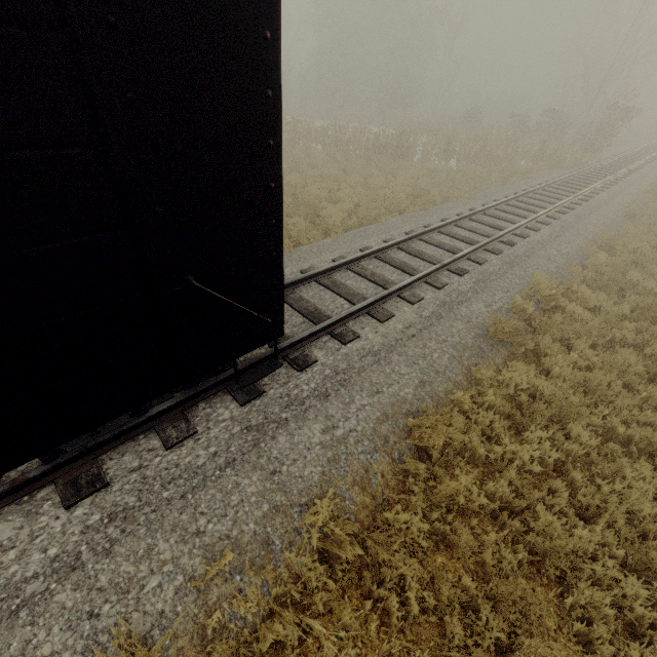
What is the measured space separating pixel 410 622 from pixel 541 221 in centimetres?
1295

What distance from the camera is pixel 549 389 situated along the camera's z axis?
5656mm

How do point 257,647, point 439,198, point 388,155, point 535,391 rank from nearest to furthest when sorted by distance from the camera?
point 257,647
point 535,391
point 439,198
point 388,155

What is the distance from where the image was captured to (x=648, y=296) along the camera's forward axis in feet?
29.7

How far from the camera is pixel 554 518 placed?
3830mm

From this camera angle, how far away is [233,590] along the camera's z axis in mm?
3188

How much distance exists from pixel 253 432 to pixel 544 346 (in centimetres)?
617

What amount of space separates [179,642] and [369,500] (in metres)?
2.33

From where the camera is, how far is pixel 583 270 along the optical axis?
994 centimetres

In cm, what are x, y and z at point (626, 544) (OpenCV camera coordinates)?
(349, 253, 385)

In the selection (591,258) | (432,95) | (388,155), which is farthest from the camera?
(432,95)

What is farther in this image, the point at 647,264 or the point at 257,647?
the point at 647,264

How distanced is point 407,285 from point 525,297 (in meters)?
3.06

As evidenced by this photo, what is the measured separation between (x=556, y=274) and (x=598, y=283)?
3.42ft

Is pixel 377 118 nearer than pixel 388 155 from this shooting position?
No

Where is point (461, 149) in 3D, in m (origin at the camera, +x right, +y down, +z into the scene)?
(8.62, -11.61, 21.30)

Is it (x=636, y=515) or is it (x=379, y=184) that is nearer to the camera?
(x=636, y=515)

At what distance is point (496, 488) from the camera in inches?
168

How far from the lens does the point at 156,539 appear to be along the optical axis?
340 cm

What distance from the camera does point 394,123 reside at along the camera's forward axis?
113 feet

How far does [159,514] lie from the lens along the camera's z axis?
359 cm

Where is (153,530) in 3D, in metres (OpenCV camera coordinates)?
(-1.85, 2.13, 3.46)
